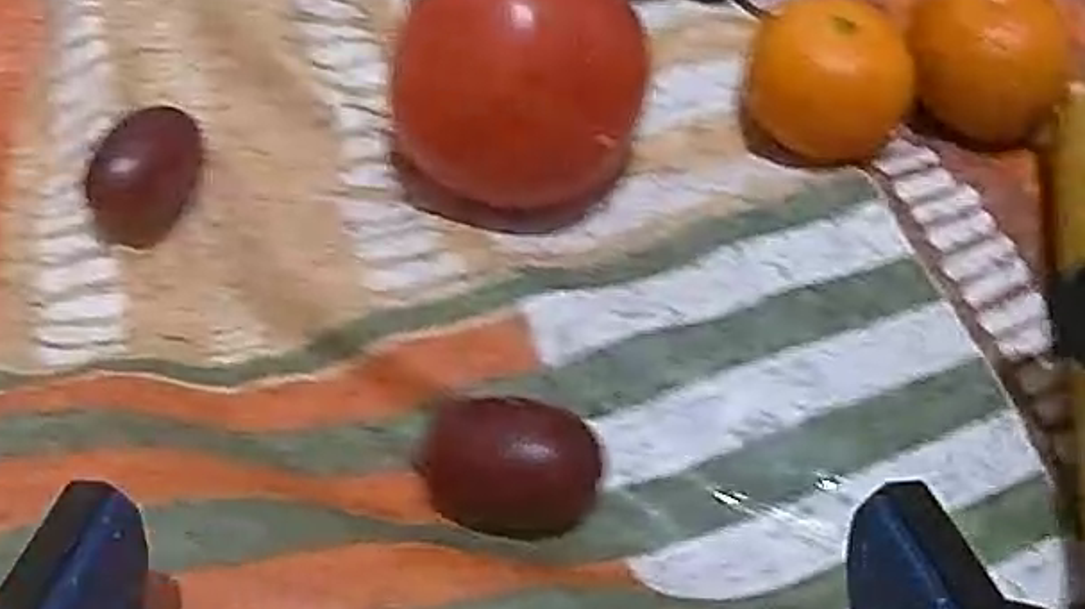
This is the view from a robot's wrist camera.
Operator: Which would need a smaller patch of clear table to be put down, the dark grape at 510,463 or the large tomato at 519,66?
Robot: The dark grape.
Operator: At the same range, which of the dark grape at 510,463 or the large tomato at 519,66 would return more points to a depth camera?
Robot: The large tomato.
